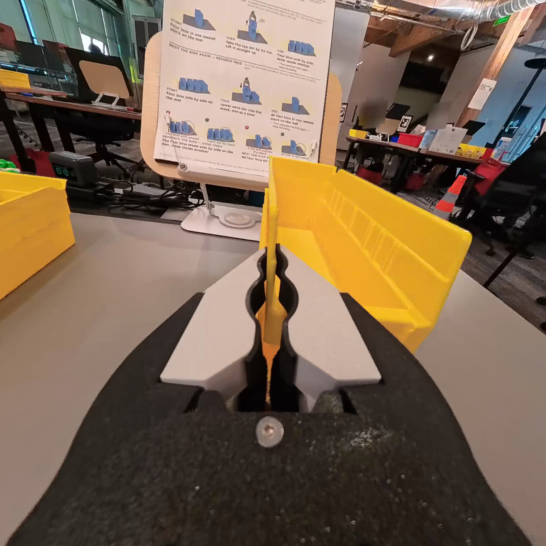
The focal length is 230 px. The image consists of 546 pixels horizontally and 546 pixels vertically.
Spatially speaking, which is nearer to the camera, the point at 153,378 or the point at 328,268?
the point at 153,378

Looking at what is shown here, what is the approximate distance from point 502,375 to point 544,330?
181.1 centimetres

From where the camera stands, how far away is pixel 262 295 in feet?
0.345

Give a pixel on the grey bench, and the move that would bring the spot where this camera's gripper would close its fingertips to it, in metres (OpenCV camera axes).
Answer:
(118, 295), offset (-0.205, 0.044, 0.151)

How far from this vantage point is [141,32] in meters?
1.436

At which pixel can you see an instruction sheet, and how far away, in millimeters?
(245,82), 397 millimeters

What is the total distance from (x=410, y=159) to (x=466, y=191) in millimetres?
636

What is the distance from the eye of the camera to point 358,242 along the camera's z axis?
227 millimetres

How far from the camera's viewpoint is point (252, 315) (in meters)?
0.087

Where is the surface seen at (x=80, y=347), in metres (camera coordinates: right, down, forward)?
(-0.200, 0.077, 0.238)

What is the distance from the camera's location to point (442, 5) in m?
3.789

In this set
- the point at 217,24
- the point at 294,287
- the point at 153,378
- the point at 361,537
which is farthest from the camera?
the point at 217,24

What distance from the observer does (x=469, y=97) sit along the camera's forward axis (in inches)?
178.55

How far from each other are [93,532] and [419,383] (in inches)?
2.97

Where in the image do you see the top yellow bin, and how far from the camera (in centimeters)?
(369, 245), 20.7 centimeters

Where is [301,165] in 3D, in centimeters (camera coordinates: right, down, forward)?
(4.1, -15.7, 33.5)

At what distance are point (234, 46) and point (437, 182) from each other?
593.7 centimetres

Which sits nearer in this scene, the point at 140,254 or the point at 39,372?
the point at 39,372

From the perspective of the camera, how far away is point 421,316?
0.139m

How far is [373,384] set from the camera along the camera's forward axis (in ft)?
0.207
